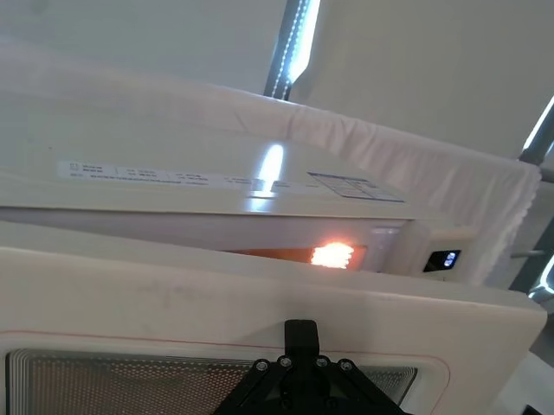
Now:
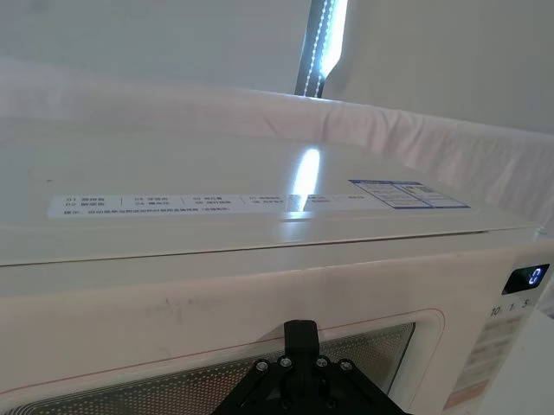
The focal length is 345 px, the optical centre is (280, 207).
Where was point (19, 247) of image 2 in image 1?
[44, 194]
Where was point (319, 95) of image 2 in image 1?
[286, 98]
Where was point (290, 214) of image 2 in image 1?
[255, 193]
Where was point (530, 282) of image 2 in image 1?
[445, 264]
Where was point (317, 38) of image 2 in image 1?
[287, 45]
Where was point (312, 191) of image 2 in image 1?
[277, 178]
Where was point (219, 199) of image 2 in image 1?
[198, 176]
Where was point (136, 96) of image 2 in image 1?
[117, 82]
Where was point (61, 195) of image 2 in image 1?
[65, 160]
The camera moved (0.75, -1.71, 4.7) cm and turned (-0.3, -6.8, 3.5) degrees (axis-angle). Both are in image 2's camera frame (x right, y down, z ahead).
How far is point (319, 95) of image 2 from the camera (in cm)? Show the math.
Match in image 1: (286, 98)
Lens distortion: small
Without the rotation = (286, 98) rotated by (0.3, 6.8, -3.5) degrees = (320, 94)
Disparity in x = 320 - 319 = 1 px, too small to triangulate
Estimated depth: about 72.5 cm
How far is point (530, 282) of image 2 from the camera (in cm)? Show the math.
Match in image 1: (445, 264)
Lens distortion: small
Without the rotation = (445, 264) rotated by (0.3, 6.8, -3.5) degrees = (502, 254)
Disparity in x = 502 - 530 = -28 px
Pixels from centre = 502 - 280 = 222 px
Depth = (focal length * move right - pixels from centre * move ahead) / disparity = (345 * 0.75 - 222 * 4.7) / (-28) = (258.75 - 1043.4) / (-28) = -784.65 / (-28) = 28.0 cm
